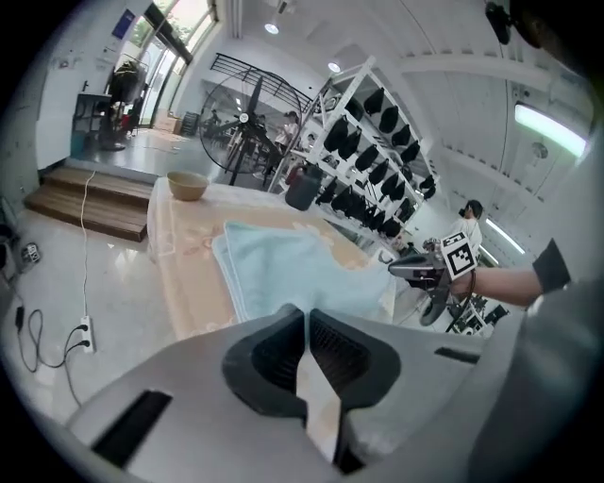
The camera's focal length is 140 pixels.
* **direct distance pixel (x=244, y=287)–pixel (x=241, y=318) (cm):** 5
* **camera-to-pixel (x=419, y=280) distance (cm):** 27
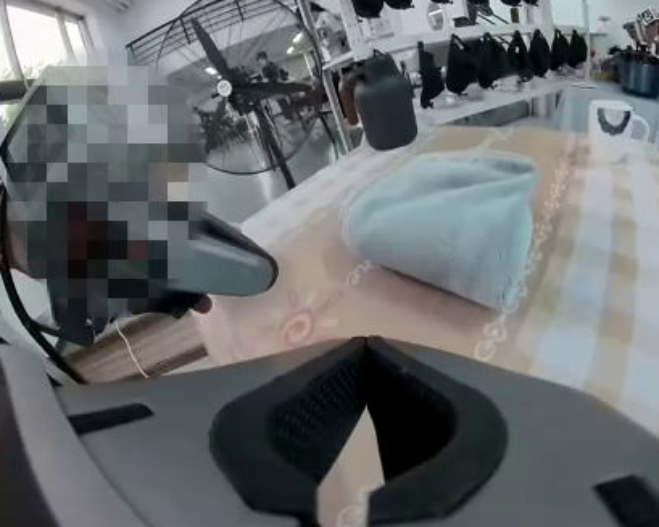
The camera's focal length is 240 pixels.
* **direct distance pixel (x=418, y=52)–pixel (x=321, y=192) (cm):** 82
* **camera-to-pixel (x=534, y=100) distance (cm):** 150
